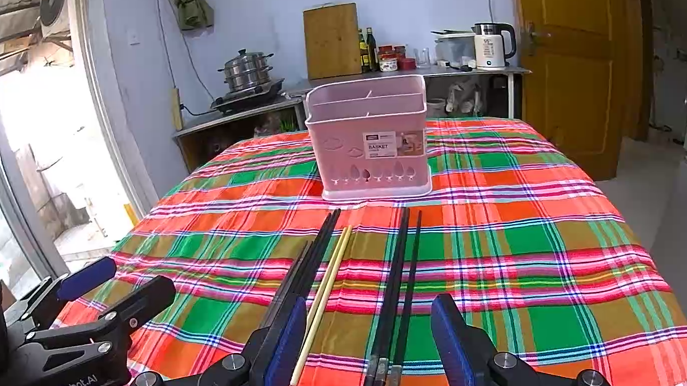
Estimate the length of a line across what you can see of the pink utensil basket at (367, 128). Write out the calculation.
True size ≈ 13.9 cm
Edges: (312, 143), (425, 135)
Apparent size = √((425 - 312)² + (143 - 135)²) = 113 px
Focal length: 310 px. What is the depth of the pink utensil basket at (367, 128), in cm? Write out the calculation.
Distance from the camera = focal length · true size / apparent size = 310 · 13.9 / 113 = 38.1 cm
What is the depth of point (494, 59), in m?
1.214
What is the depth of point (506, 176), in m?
0.390
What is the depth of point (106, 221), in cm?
158.3
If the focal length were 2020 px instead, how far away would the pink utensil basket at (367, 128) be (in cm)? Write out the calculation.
Distance from the camera = focal length · true size / apparent size = 2020 · 13.9 / 113 = 248.5 cm
